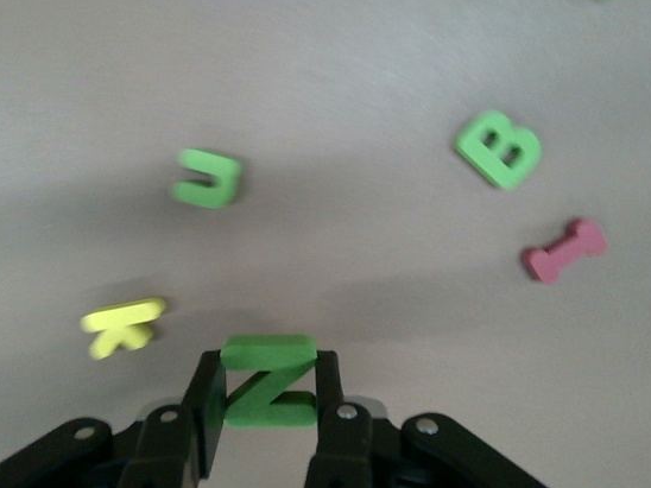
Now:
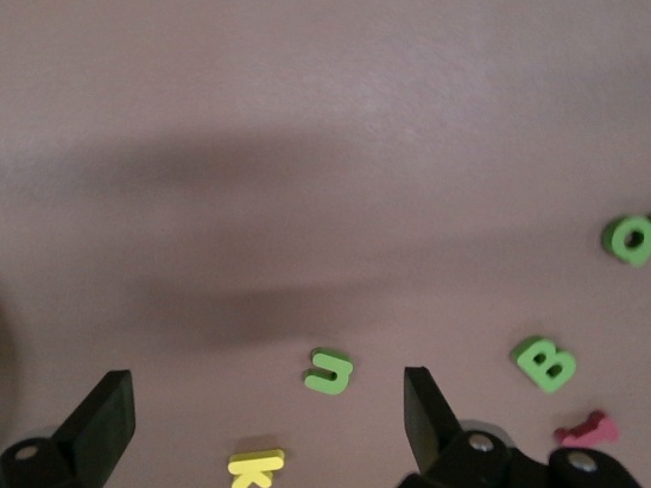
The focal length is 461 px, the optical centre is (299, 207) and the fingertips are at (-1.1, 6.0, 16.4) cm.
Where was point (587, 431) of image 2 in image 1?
[564, 246]
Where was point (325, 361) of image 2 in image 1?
[202, 160]
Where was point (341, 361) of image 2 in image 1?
[224, 160]
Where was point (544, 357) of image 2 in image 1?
[497, 138]
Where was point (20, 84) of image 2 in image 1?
out of view
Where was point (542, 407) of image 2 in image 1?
[501, 215]
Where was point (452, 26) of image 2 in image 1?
out of view
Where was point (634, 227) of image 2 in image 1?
out of view
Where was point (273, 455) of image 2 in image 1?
[144, 302]
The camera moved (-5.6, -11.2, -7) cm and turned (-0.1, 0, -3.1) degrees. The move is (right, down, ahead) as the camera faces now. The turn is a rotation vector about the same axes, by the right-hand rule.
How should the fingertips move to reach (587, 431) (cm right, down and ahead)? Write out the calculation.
Match in image 1: (564, 246)
Lens distortion: small
Corrected for the turn = (564, 246) rotated by (0.1, 0, 3.1) degrees = (561, 259)
Shift in y = 259 - 431 = -172 px
Pixels from centre = 259 - 207 = 52 px
Depth = (focal length × move down - pixels from centre × move ahead) / shift = (461 × (-11.2) - 52 × (-7)) / (-172) = (-5163.2 - (-364)) / (-172) = -4799.2 / (-172) = 27.9 cm
Right of the camera ≈ 17.7 cm
Down from the camera ≈ 13.8 cm
From the fingertips = (right, down, depth) - fingertips = (17.7, 13.8, 27.9) - (-1.1, 6.0, 16.4) = (18.8, 7.8, 11.5) cm
Would the fingertips close on that exact spot? no
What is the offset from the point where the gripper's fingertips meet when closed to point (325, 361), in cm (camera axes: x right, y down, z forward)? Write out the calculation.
Match in image 1: (202, 160)
Lens distortion: small
Corrected for the turn = (202, 160) rotated by (0.1, 0, 3.1) degrees = (205, 154)
Shift in y = 154 - 361 = -207 px
Pixels from centre = 154 - 207 = -53 px
Depth = (focal length × move down - pixels from centre × move ahead) / shift = (461 × (-11.2) - (-53) × (-7)) / (-207) = (-5163.2 - 371) / (-207) = -5534.2 / (-207) = 26.7 cm
Right of the camera = (x - centre x) × depth / focal length = (325 - 299) × 26.7 / 461 = 1.5 cm
Down from the camera = (y - centre y) × depth / focal length = (361 - 207) × 26.7 / 461 = 8.9 cm
From the fingertips = (right, down, depth) - fingertips = (1.5, 8.9, 26.7) - (-1.1, 6.0, 16.4) = (2.6, 2.9, 10.3) cm
Would the fingertips close on that exact spot? no
